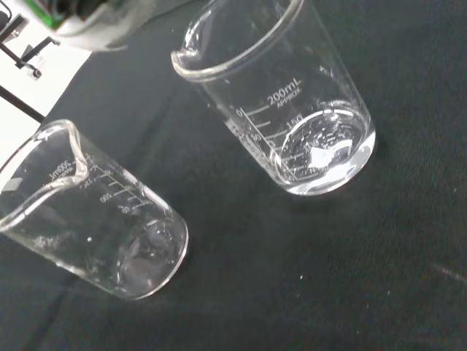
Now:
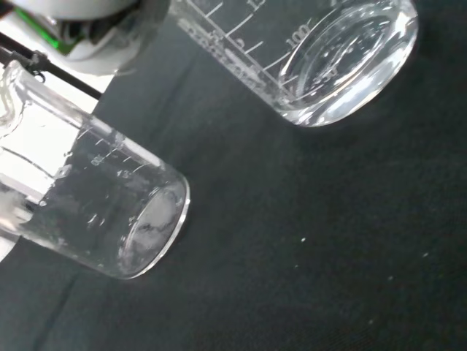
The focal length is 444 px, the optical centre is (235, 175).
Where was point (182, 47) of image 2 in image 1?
[151, 91]
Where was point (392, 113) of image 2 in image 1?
[359, 196]
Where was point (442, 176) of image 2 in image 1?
[396, 244]
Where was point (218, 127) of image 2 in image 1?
[207, 177]
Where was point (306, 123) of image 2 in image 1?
[294, 191]
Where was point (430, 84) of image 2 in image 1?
[385, 181]
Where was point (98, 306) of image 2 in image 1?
[99, 321]
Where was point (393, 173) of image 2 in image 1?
[364, 238]
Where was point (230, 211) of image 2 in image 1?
[231, 250]
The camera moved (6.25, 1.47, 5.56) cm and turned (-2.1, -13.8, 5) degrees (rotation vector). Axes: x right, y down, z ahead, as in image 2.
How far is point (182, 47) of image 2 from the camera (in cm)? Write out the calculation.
Match in image 1: (151, 91)
Lens distortion: small
Without the rotation = (151, 91) rotated by (2.1, 13.8, -5) degrees = (251, 79)
Parallax in x = 251 - 182 = 69 px
Pixels from centre = 251 - 235 = 16 px
Depth = (focal length * move right - pixels from centre * move ahead) / parallax = (444 * 6.25 - 16 * 5.56) / 69 = (2775 - 88.96) / 69 = 2686.04 / 69 = 38.9 cm
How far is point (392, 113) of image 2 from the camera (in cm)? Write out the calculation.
Match in image 1: (359, 196)
Lens distortion: small
Without the rotation = (359, 196) rotated by (2.1, 13.8, -5) degrees = (486, 164)
Parallax in x = 486 - 392 = 94 px
Pixels from centre = 486 - 235 = 251 px
Depth = (focal length * move right - pixels from centre * move ahead) / parallax = (444 * 6.25 - 251 * 5.56) / 94 = (2775 - 1395.56) / 94 = 1379.44 / 94 = 14.7 cm
